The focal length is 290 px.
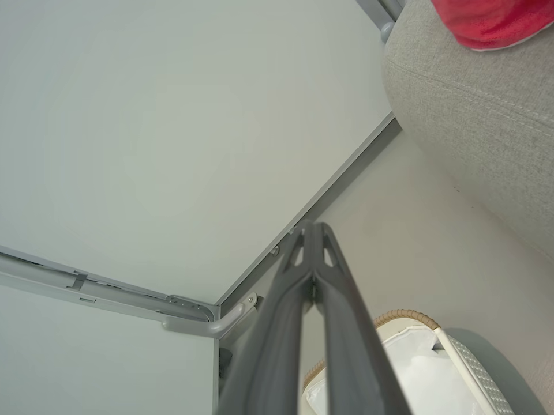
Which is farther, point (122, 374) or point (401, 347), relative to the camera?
point (122, 374)

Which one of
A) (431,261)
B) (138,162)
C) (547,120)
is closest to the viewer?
(547,120)

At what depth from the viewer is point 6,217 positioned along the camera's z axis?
655 millimetres

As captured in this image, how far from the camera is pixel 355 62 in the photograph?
56.8cm

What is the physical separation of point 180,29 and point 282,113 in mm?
237

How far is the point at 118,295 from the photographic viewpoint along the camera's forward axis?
0.806m

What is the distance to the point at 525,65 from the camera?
6.26 inches

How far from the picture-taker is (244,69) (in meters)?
0.554

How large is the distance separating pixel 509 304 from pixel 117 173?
0.754 meters

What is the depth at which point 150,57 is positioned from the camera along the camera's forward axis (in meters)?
0.523

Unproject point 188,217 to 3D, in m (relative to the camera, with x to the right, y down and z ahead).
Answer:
(-0.220, 0.025, 0.733)

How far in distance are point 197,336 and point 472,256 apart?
0.715 m

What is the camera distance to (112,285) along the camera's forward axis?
0.823 metres

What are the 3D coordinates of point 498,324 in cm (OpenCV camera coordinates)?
(30.6, 16.2, 35.8)

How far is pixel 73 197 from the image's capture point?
65.9 centimetres

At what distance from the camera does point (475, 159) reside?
222 mm

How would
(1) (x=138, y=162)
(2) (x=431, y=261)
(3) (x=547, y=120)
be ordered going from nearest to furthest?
1. (3) (x=547, y=120)
2. (2) (x=431, y=261)
3. (1) (x=138, y=162)

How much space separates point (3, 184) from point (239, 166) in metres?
0.484

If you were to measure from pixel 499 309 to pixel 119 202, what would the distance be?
0.763 metres

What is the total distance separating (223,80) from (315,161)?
10.71 inches

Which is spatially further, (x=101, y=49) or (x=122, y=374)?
(x=122, y=374)

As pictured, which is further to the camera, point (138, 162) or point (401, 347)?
point (138, 162)

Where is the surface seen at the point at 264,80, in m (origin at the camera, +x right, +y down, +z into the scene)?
(-0.025, -0.257, 0.570)
